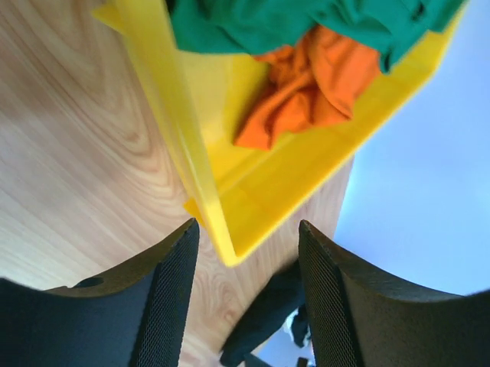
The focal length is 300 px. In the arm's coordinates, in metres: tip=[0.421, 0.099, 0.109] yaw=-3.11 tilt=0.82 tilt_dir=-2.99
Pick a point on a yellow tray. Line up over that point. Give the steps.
Yellow tray: pixel (243, 190)
Spot straight below the gripper: (204, 193)
Error right in the image ≈ 0.075 m
Error up in the image ≈ -0.085 m
Image right, in the arm's axes = (cos(yaw), sin(yaw)) = (cos(-3.11), sin(-3.11)) = (-1.000, -0.032)
Image up, in the arm's axes = (-sin(yaw), cos(yaw)) = (0.032, -1.000)
Move = error right × image right + error up × image up = 0.075 × (-1.000, -0.032) + (-0.085) × (0.032, -1.000) = (-0.078, 0.083) m
New position = tip + move = (0.421, 0.099) + (-0.078, 0.083) = (0.343, 0.182) m
Length of the move = √((-0.078)² + 0.083²) = 0.114 m
Lined up before moving (within 0.02 m)? 0.114 ≥ 0.02, so no
